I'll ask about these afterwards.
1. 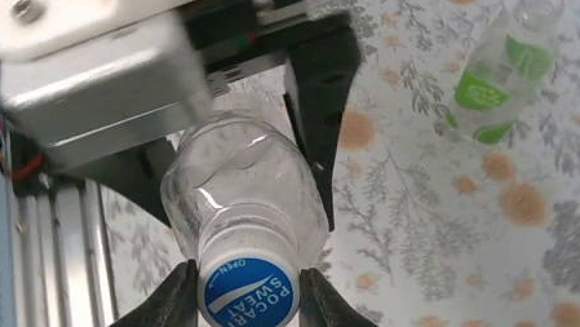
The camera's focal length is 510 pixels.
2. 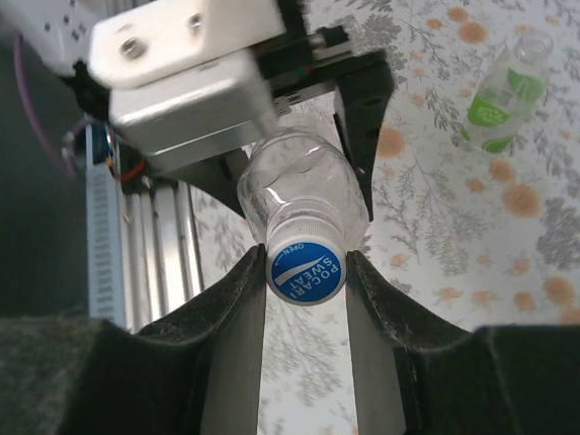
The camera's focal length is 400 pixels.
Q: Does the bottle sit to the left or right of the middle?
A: right
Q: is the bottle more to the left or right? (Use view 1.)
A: right
